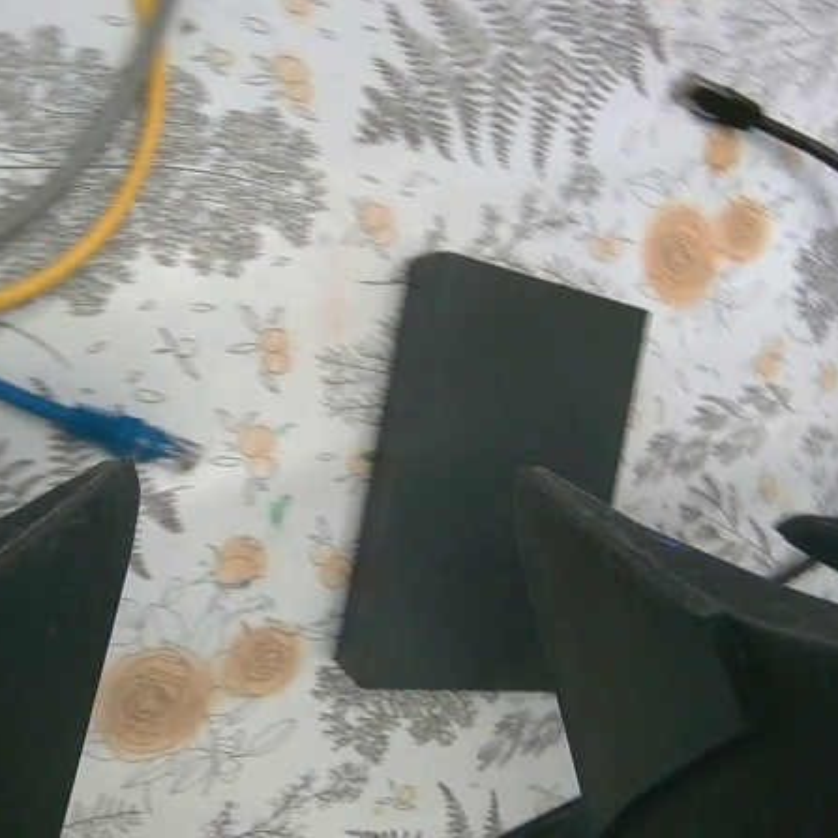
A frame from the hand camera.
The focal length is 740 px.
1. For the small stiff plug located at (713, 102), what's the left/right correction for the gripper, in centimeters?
17.1 centimeters to the right
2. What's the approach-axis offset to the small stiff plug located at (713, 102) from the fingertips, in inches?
8.9 inches
